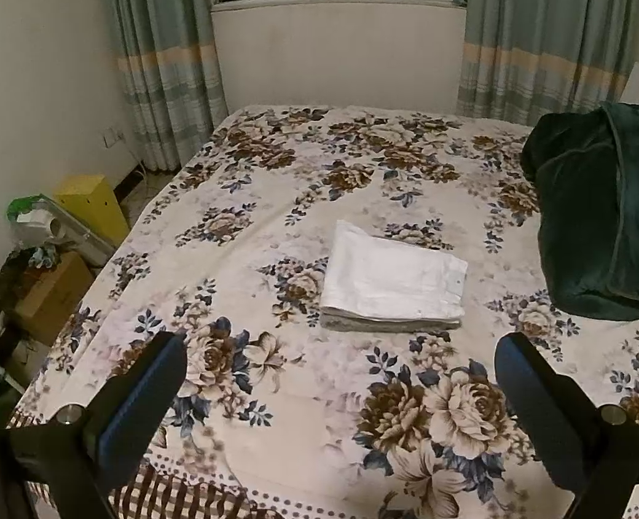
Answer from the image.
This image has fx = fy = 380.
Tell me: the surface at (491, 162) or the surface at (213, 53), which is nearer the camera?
surface at (491, 162)
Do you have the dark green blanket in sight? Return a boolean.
True
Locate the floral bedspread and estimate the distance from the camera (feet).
(310, 422), 2 feet
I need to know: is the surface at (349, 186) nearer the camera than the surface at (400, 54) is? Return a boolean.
True
